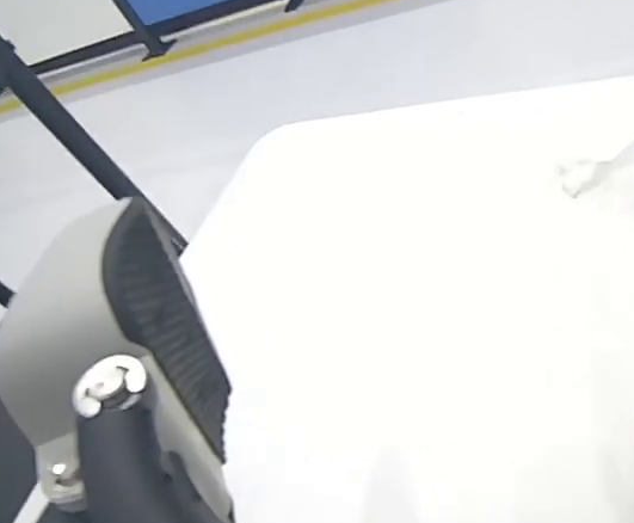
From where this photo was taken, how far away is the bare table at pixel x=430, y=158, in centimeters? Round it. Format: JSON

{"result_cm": 39}

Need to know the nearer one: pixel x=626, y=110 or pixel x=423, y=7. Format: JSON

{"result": "pixel x=626, y=110"}

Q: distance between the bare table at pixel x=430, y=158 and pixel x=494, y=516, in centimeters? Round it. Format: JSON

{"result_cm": 24}

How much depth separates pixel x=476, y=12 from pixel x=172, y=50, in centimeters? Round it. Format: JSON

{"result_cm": 85}

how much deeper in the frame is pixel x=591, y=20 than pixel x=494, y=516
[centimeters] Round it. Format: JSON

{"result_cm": 124}

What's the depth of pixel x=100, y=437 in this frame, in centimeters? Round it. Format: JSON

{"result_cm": 8}

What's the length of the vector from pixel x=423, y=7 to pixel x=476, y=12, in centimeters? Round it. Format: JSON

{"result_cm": 24}

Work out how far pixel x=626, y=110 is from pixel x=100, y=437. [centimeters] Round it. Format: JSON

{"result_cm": 35}

